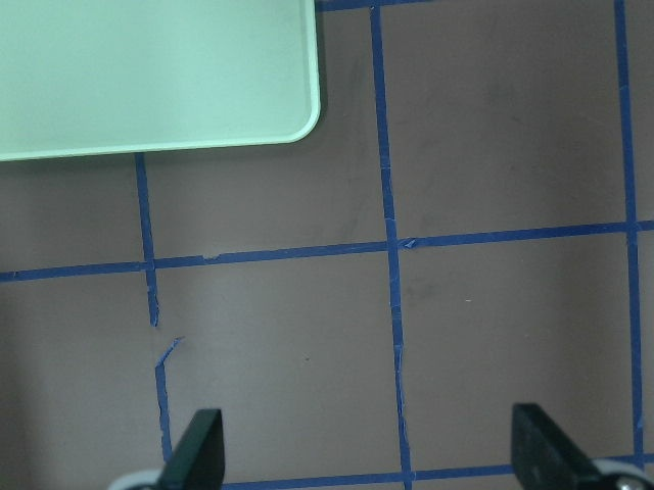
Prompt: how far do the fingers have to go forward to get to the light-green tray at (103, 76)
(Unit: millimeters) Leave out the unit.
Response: 323

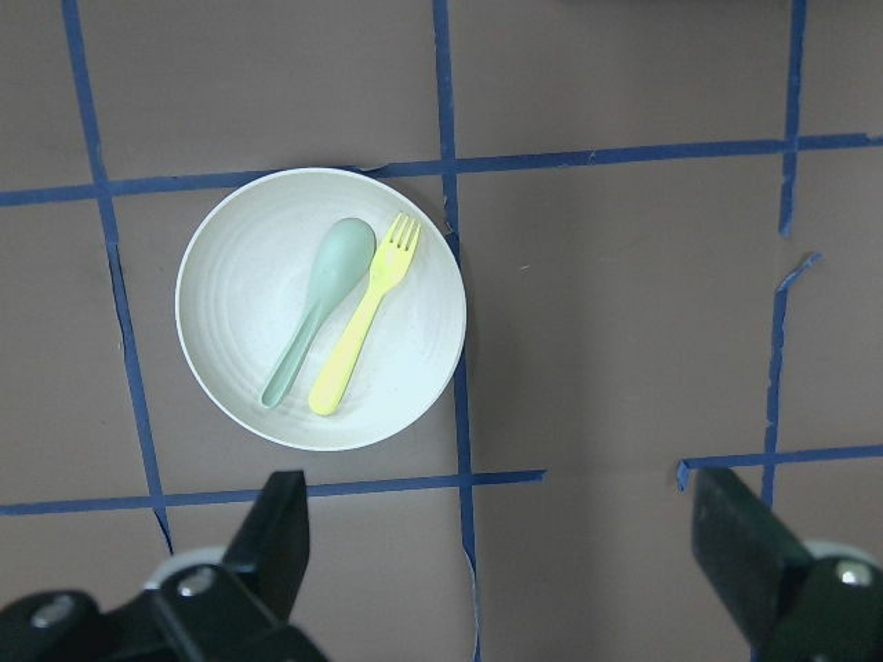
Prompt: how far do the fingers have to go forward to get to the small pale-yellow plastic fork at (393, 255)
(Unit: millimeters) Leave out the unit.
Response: 305

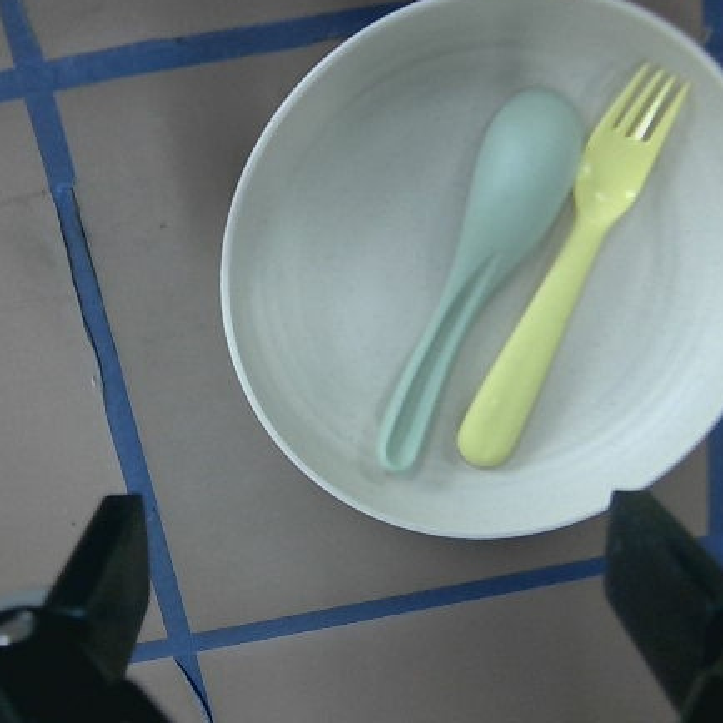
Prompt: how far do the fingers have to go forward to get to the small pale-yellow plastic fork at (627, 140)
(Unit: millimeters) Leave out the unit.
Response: 138

